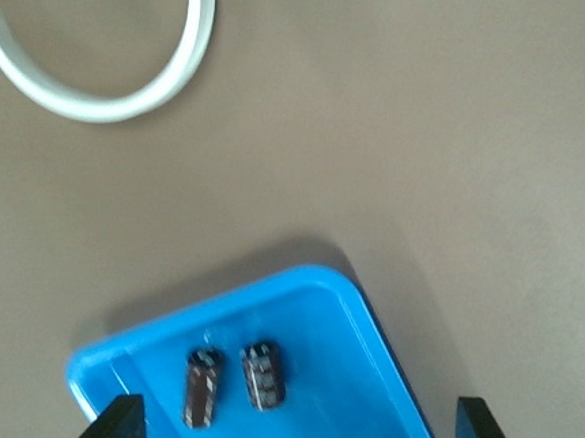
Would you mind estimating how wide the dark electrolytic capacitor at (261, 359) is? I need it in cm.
2.9 cm
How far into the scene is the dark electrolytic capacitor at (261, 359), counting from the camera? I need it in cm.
39.5 cm
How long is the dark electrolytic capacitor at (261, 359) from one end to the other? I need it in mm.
50 mm
